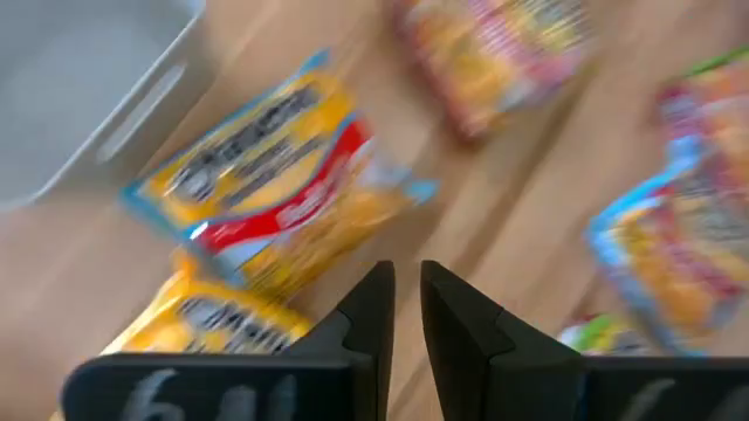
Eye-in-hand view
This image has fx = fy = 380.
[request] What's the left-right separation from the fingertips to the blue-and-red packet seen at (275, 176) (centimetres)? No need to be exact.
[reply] 7 cm left
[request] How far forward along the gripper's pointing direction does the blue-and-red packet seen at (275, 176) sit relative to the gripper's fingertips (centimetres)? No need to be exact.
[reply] Around 11 cm
